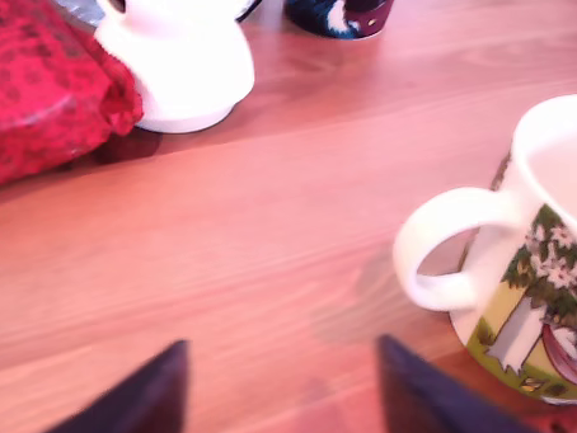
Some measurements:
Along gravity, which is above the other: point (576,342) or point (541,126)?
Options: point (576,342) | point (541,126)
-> point (541,126)
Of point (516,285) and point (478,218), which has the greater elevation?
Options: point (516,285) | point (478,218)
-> point (478,218)
